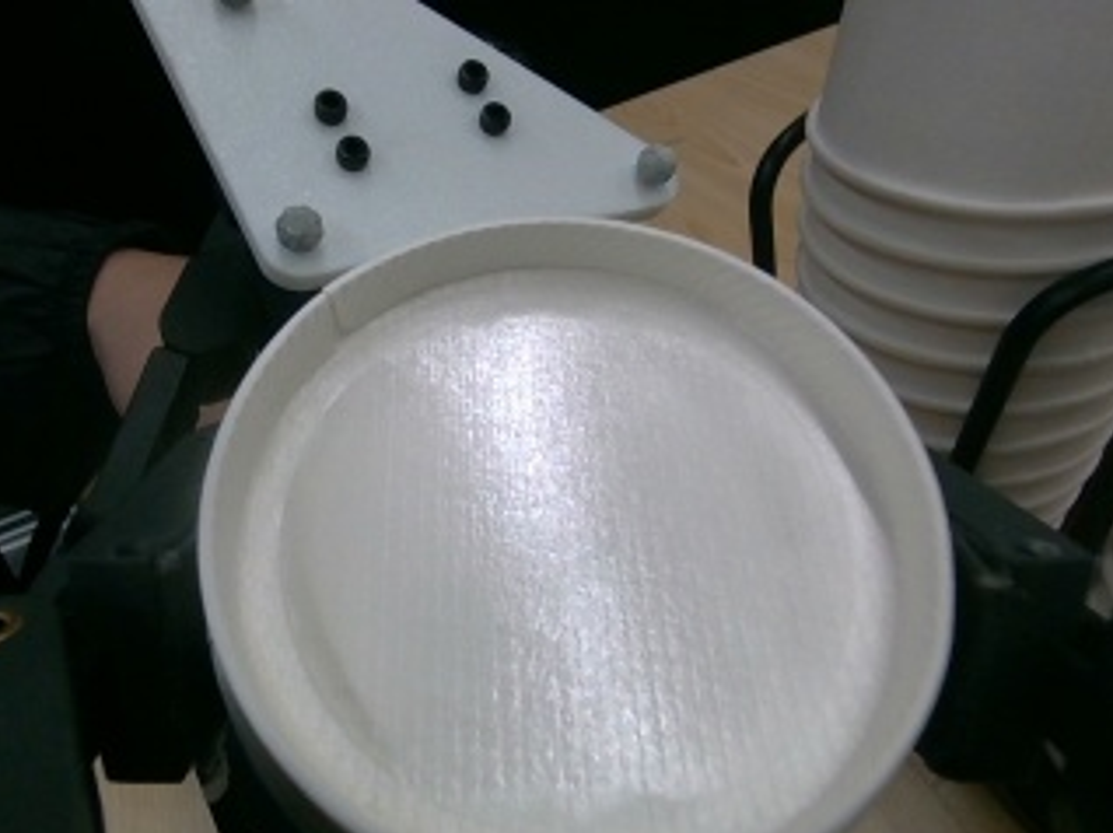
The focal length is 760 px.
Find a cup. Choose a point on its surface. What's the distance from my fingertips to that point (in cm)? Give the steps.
Where the fingertips would meet: at (534, 463), depth ≈ 11.2 cm
Cup: at (575, 540), depth ≈ 7.6 cm
Ahead = object depth − fingertip depth = 7.6 − 11.2 = -3.6 cm
Right of the fingertips ≈ 0.1 cm
Down from the fingertips ≈ 0.6 cm
Straight-line distance = √(ahead² + right² + down²) = √((-3.6)² + 0.1² + 0.6²) = 3.7 cm
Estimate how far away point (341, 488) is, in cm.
7.9
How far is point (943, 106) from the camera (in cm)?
15.1
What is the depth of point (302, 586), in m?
0.073
